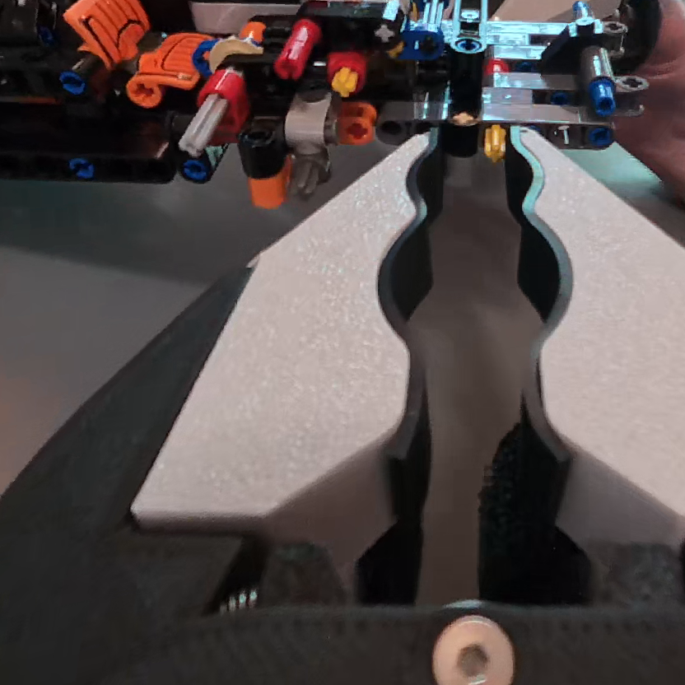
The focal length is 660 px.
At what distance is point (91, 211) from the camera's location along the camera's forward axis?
216mm

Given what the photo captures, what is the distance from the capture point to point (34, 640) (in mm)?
67

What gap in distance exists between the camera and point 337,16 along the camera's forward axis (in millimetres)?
130

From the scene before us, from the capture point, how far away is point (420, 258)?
0.104 metres

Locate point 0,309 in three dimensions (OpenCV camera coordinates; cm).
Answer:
(-8.4, -1.2, 19.2)

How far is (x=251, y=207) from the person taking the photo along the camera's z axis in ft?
0.790

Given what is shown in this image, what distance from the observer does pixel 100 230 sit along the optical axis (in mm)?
214

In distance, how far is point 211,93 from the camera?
0.132m

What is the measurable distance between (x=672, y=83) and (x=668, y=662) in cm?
31.0

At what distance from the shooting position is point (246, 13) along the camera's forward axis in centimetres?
15.0

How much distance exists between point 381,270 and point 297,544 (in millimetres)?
39

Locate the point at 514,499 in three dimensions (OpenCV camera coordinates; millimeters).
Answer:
(58, 49, 223)

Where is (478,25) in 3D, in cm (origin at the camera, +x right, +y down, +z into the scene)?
(3.1, -7.4, 14.0)

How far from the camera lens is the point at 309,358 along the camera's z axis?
0.276 ft
